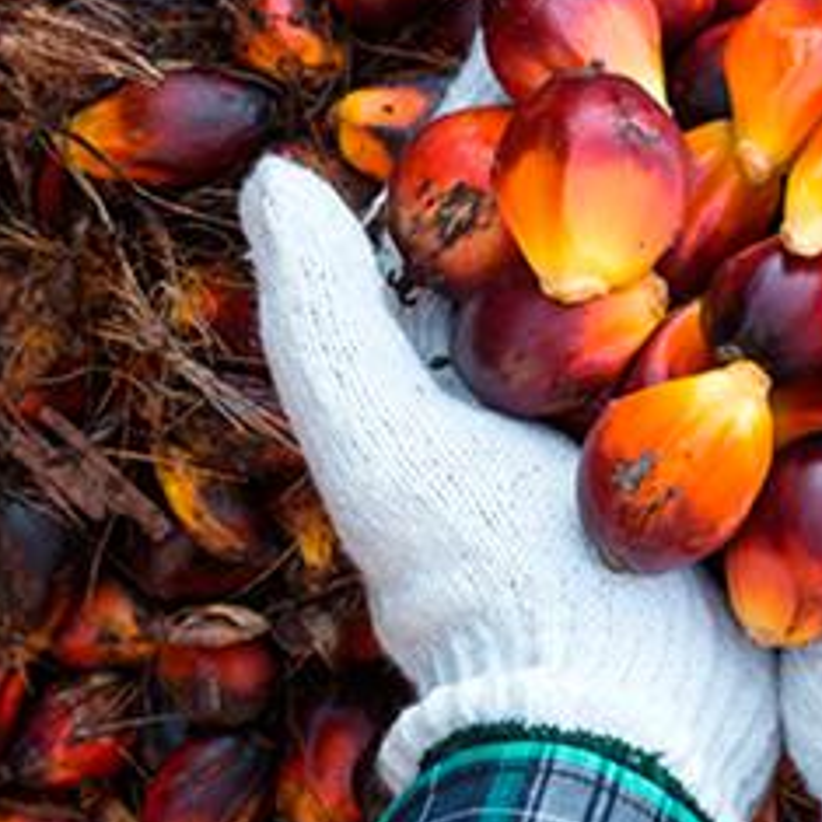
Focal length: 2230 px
what depth is the glove cuff seen at column 620, row 725 at
Reply in plain English.
Answer: It's roughly 425 millimeters from the lens.
Along whichever side is longest, how long is the glove cuff seen at column 620, row 725? Reply in plain English.
Answer: Roughly 72 millimeters.
